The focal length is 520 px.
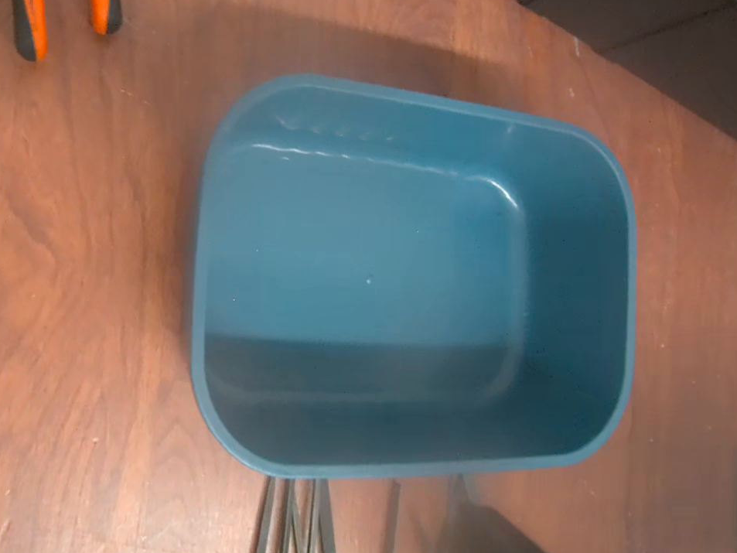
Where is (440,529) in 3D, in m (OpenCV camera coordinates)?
(0.037, 0.144, 0.359)

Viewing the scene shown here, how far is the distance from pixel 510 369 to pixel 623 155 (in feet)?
0.581

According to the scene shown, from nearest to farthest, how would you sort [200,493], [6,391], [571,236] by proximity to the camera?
[6,391]
[200,493]
[571,236]

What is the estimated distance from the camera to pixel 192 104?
0.265 meters

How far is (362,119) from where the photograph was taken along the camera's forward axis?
269 mm

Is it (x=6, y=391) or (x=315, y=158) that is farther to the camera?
(x=315, y=158)

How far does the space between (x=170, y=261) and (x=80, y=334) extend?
0.189 feet

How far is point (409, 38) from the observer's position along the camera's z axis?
340 millimetres

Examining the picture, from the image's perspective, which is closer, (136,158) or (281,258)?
(136,158)

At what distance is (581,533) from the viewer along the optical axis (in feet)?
1.386

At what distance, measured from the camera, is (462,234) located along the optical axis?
358 mm

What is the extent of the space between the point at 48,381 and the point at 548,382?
29.5 centimetres

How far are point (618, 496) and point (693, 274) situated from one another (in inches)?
6.49

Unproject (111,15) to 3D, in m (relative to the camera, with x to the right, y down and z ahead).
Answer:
(-0.124, -0.120, 0.224)

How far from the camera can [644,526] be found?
1.492 ft

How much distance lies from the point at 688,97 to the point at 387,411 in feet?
1.055

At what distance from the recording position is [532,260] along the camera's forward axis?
0.382 m

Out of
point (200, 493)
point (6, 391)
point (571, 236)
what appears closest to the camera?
point (6, 391)

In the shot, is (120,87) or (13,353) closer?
(13,353)

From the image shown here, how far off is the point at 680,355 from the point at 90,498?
426mm

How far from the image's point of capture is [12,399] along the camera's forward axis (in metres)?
0.221

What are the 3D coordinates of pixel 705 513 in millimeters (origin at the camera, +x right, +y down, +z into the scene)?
(234, 160, 489)

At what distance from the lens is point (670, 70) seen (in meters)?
0.423
